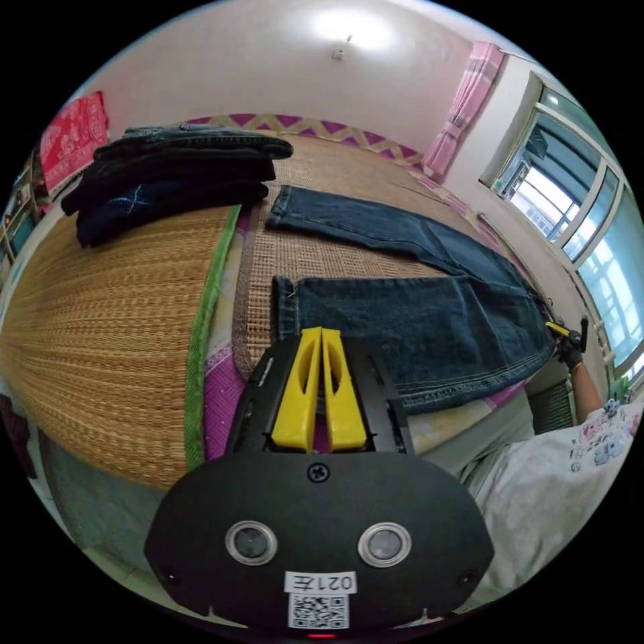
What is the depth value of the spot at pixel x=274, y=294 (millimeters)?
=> 228 millimeters
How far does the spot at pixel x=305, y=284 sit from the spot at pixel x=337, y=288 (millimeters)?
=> 44 millimeters
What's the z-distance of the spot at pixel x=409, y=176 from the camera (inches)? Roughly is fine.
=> 41 inches
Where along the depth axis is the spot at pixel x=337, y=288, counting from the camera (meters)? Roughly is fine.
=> 0.25 meters
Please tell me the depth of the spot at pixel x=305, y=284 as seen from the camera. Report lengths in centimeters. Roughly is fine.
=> 24 centimeters
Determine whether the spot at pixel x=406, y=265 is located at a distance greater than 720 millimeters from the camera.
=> no
